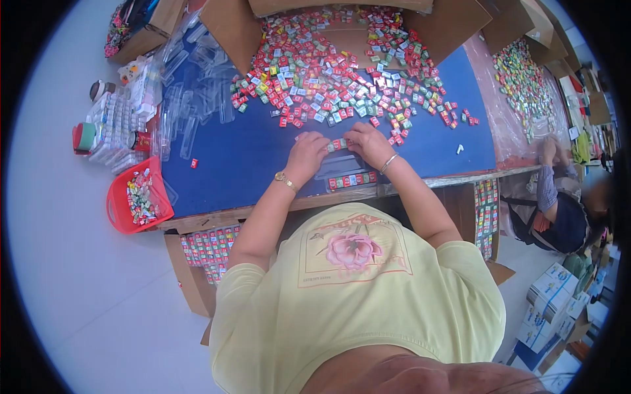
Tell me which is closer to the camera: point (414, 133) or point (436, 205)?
point (436, 205)

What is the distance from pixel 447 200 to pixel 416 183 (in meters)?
0.33

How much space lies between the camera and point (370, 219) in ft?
1.20

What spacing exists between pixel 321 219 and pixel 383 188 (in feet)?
0.62

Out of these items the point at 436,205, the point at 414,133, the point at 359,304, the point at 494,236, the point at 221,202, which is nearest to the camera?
the point at 359,304

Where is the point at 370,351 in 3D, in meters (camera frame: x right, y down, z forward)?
(0.050, 0.142, 0.146)

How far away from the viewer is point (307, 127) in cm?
49.6

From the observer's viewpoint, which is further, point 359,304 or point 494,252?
point 494,252

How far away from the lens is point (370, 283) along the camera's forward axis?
0.22m

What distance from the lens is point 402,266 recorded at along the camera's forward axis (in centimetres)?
22.8

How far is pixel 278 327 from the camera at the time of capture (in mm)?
183

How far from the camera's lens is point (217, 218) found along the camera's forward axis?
1.688 ft

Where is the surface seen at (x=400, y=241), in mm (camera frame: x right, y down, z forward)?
(119, 59, 270)

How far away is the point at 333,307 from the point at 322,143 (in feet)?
1.18

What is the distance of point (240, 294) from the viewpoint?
0.25 metres

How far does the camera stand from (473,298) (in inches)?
6.33

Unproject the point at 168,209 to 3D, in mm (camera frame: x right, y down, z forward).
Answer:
(-491, 30, 540)

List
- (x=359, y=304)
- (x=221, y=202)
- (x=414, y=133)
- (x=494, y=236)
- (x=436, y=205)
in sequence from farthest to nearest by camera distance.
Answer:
(x=494, y=236), (x=221, y=202), (x=414, y=133), (x=436, y=205), (x=359, y=304)

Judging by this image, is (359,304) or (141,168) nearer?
(359,304)

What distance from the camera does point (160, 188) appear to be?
20.91 inches

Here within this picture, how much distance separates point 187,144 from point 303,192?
15.44 inches

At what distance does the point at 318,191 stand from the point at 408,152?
262mm

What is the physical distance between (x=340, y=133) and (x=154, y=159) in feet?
1.98
